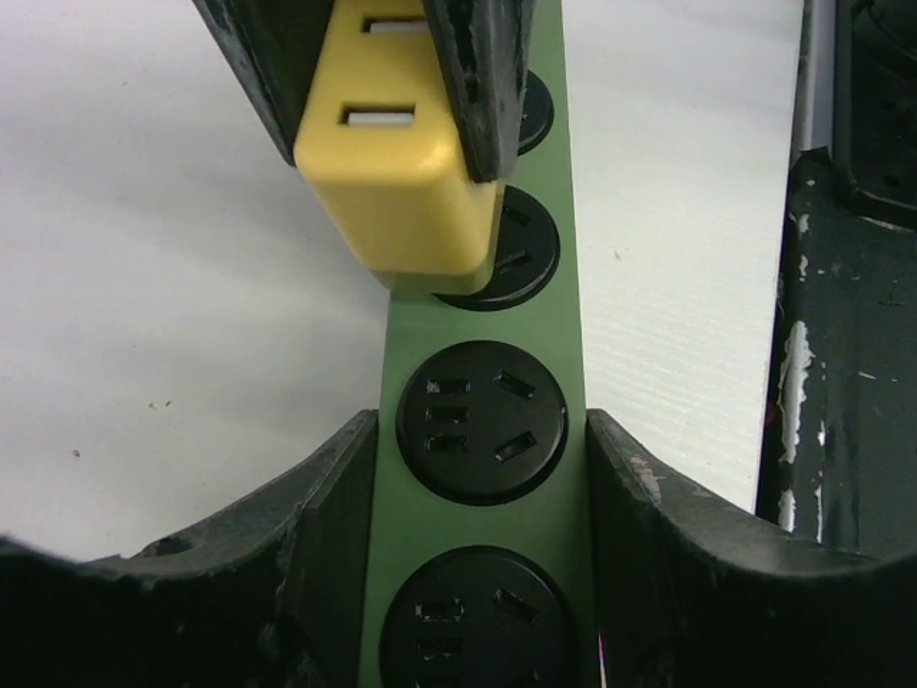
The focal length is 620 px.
1. To line up sideways with the unheld green strip, should the gripper move to the left or to the right?
left
2. in the photo, which way should the gripper shift sideways to get in line with the yellow plug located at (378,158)?
left
3. Take the yellow plug as the reference point: in the frame, is the unheld green strip up or down from it?
down
